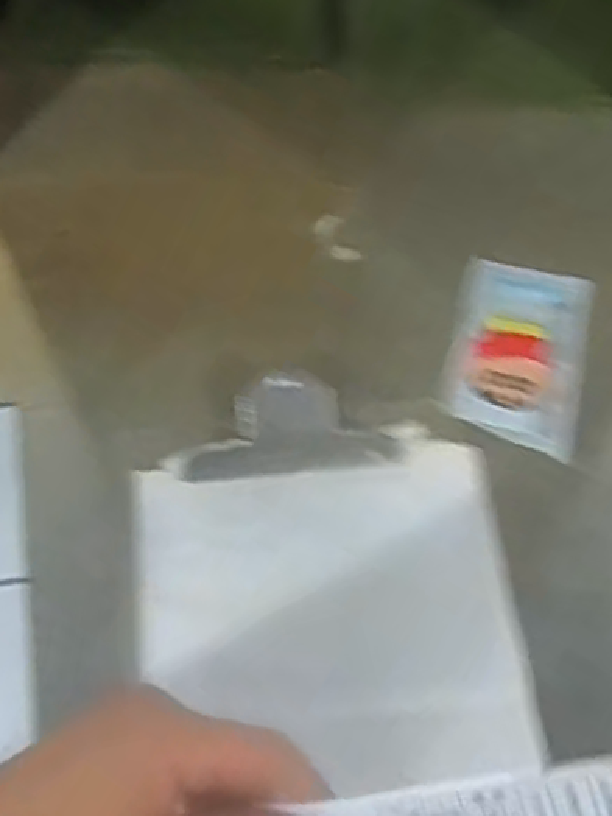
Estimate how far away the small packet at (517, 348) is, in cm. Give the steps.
Edges: (538, 270), (504, 440)
Real span ≈ 11.9 cm
Apparent span = √((538 − 504)² + (440 − 270)²) = 173 px
Focal length ≈ 950 px
Distance = focal length × real span ÷ apparent span = 950 × 11.9 ÷ 173 = 65.3 cm
